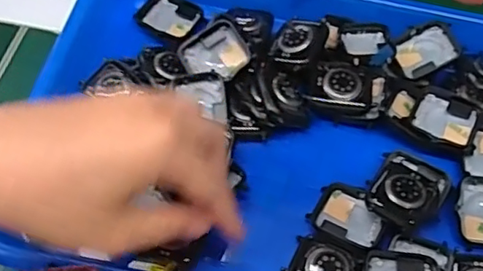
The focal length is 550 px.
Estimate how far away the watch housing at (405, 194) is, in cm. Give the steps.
Endpoints: (375, 175), (441, 208)
True span ≈ 4.4 cm
Span in the image = √((441 − 375)² + (208 − 175)²) = 74 px
Depth = focal length × true span ÷ span in the image = 550 × 4.4 ÷ 74 = 32.7 cm
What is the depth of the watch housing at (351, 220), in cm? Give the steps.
Endpoints: (318, 201), (383, 232)
True span ≈ 4.3 cm
Span in the image = √((383 − 318)² + (232 − 201)²) = 72 px
Depth = focal length × true span ÷ span in the image = 550 × 4.3 ÷ 72 = 32.8 cm
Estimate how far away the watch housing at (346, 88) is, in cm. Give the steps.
Endpoints: (307, 93), (384, 93)
True span ≈ 5.1 cm
Span in the image = 384 − 307 = 77 px
Depth = focal length × true span ÷ span in the image = 550 × 5.1 ÷ 77 = 36.4 cm
